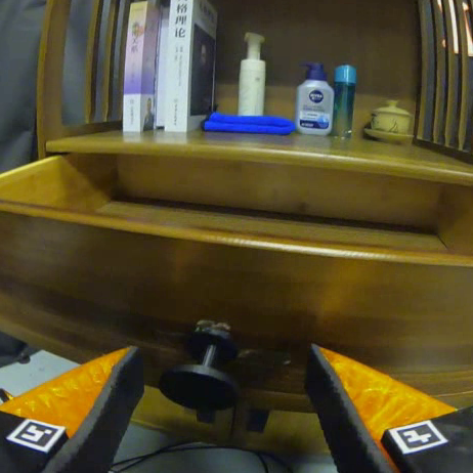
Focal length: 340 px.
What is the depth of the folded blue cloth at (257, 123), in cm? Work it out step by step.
Actual size ≈ 13.5 cm
Edges: (204, 121), (294, 126)
Apparent size = √((294 − 204)² + (126 − 121)²) = 90 px
Distance from the camera = focal length × actual size ÷ apparent size = 340 × 13.5 ÷ 90 = 51.0 cm
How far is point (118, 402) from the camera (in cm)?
10.1
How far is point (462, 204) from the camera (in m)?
0.325
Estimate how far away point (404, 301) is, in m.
0.125
